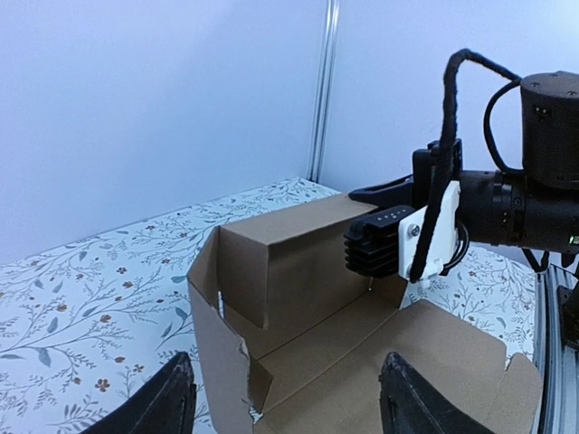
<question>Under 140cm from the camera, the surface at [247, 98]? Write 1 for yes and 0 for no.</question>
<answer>1</answer>
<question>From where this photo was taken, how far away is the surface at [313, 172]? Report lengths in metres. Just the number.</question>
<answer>0.963</answer>
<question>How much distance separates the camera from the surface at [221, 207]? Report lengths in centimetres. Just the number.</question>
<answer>68.0</answer>
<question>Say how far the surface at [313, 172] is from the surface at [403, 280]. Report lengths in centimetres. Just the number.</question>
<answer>60.5</answer>
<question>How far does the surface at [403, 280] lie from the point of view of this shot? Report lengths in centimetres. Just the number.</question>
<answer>40.6</answer>
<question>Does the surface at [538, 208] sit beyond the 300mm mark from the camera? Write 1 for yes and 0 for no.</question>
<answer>0</answer>
